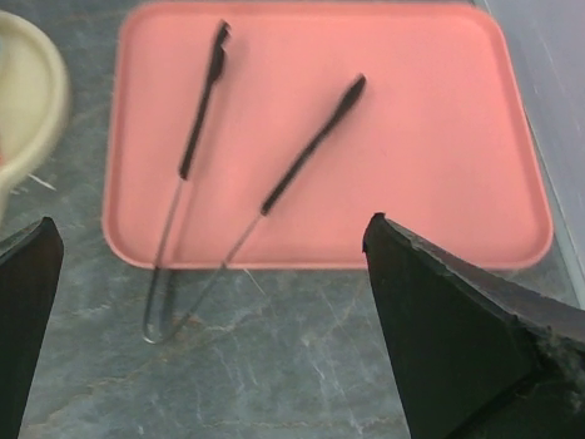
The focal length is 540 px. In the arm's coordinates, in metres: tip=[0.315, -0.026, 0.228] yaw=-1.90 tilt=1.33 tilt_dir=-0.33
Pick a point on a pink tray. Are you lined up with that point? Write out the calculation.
Pink tray: at (429, 161)
Where the gripper would land, going straight down: (215, 344)
Error right in the image ≈ 0.156 m
Error up in the image ≈ 0.127 m
Image right, in the arm's axes = (cos(yaw), sin(yaw)) = (cos(-1.90), sin(-1.90)) = (-0.323, -0.946)
Image up, in the arm's axes = (-sin(yaw), cos(yaw)) = (0.946, -0.323)
Move = error right * image right + error up * image up = 0.156 * (-0.323, -0.946) + 0.127 * (0.946, -0.323) = (0.070, -0.189) m
New position = tip + move = (0.315, -0.026) + (0.070, -0.189) = (0.385, -0.215) m
Distance to move = sqrt(0.070^2 + (-0.189)^2) = 0.202 m
Lined up (within 0.02 m)? 0.202 >= 0.02, so no
